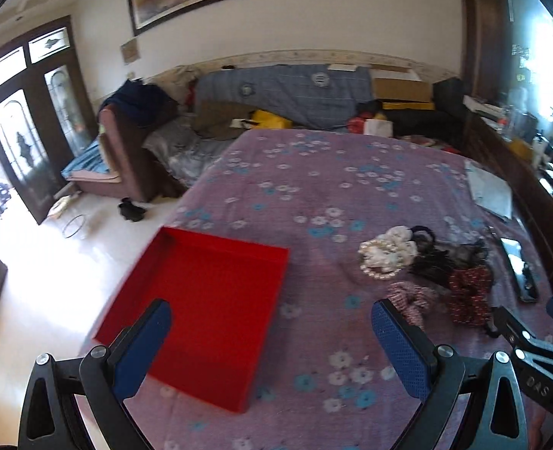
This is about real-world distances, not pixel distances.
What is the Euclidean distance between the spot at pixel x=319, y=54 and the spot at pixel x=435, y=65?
The distance of the spot at pixel x=319, y=54 from the spot at pixel x=435, y=65 is about 92.0 centimeters.

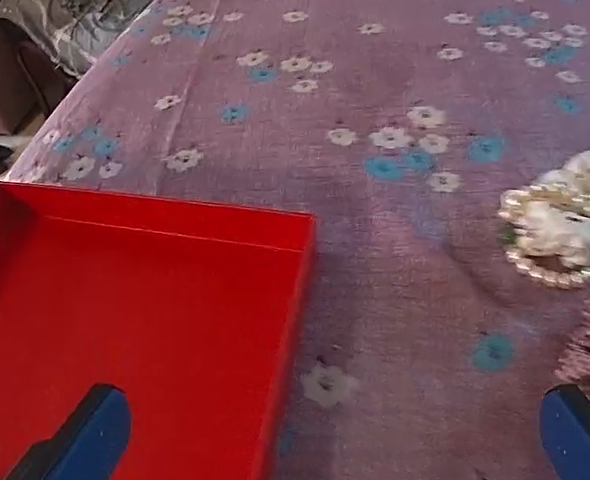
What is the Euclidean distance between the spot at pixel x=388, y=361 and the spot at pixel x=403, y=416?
The distance of the spot at pixel x=388, y=361 from the spot at pixel x=403, y=416 is about 3.1 centimeters.

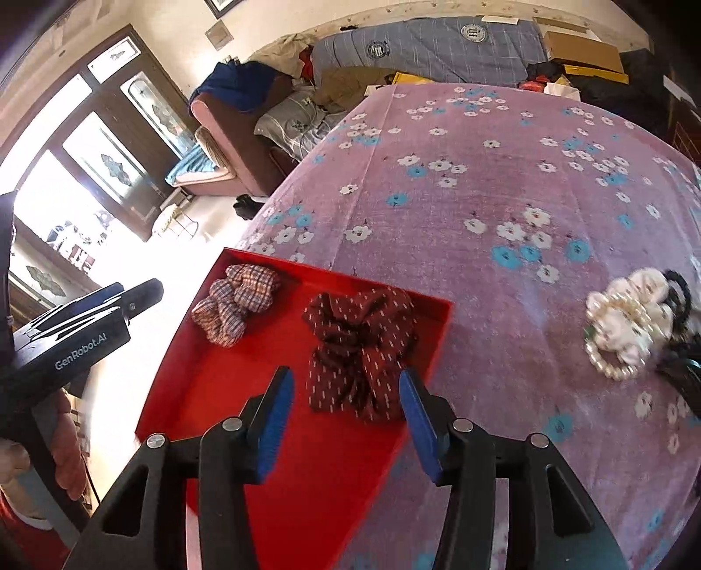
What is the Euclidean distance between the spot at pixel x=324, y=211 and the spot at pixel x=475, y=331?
The distance of the spot at pixel x=324, y=211 from the spot at pixel x=475, y=331 is about 21.1 centimeters.

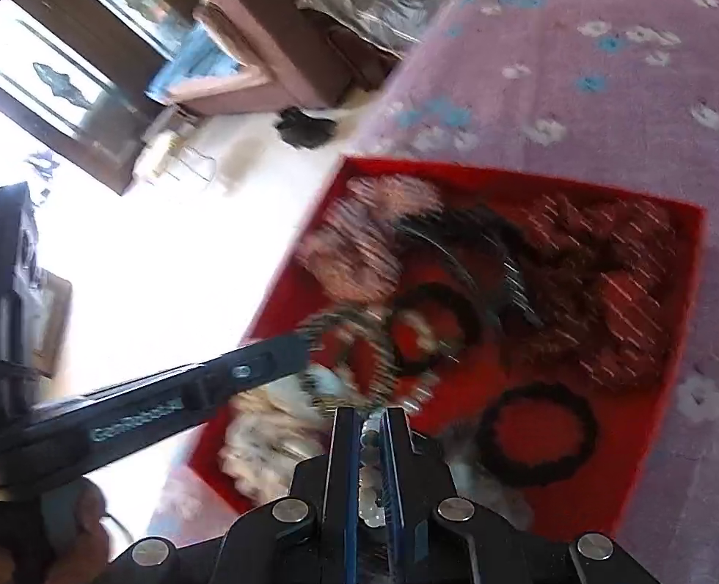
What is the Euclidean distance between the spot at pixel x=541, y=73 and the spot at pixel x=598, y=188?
The distance of the spot at pixel x=541, y=73 from the spot at pixel x=598, y=188 is about 15.9 centimeters.

